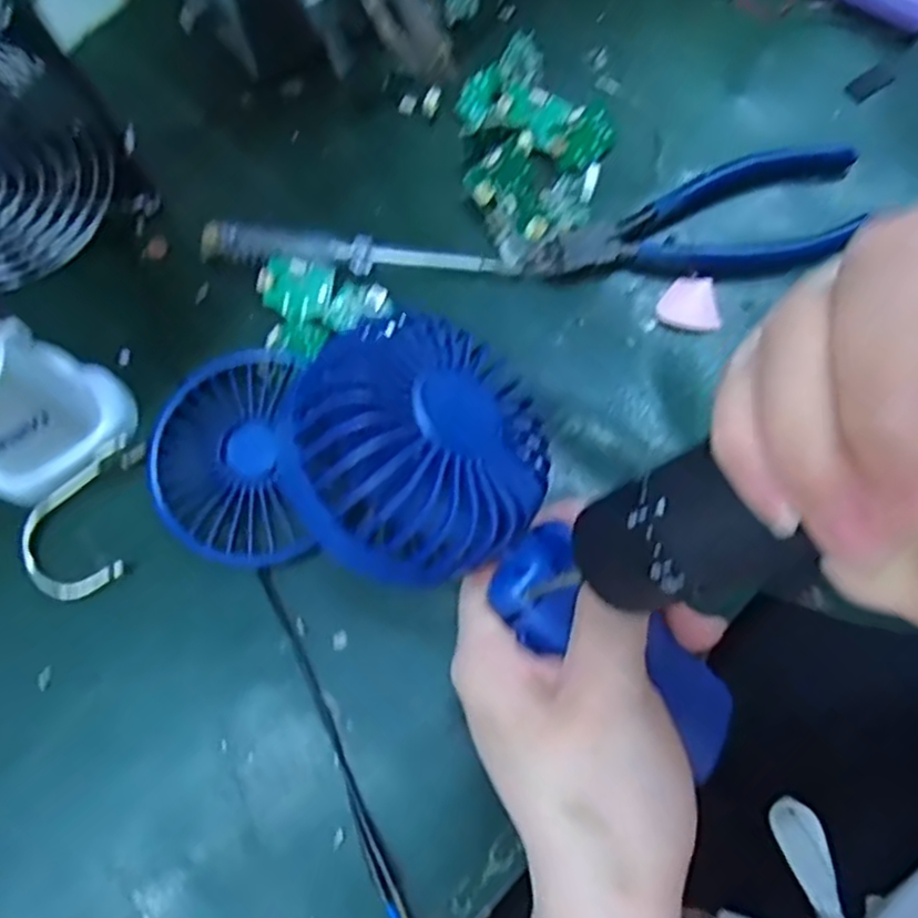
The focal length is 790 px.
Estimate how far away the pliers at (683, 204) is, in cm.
34.6
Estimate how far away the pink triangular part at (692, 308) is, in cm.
34.0
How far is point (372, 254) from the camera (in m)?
0.340
